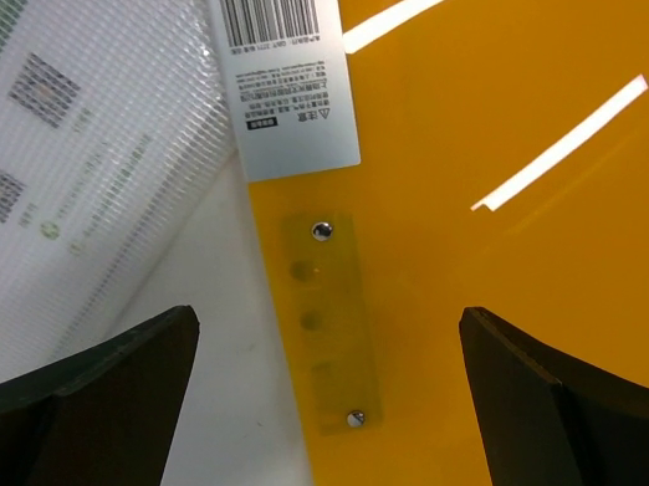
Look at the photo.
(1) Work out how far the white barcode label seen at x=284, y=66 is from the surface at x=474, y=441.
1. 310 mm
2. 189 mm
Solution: 2
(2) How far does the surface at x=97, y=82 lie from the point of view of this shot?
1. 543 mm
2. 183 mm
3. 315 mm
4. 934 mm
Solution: 2
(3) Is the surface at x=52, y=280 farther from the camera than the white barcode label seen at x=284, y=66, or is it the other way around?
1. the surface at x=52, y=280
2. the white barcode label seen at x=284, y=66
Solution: 1
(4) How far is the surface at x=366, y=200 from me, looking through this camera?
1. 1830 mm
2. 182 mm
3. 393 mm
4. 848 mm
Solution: 2
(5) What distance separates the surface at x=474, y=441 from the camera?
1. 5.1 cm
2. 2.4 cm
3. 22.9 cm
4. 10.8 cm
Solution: 3
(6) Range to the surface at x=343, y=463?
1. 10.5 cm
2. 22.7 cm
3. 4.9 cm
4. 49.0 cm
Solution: 2
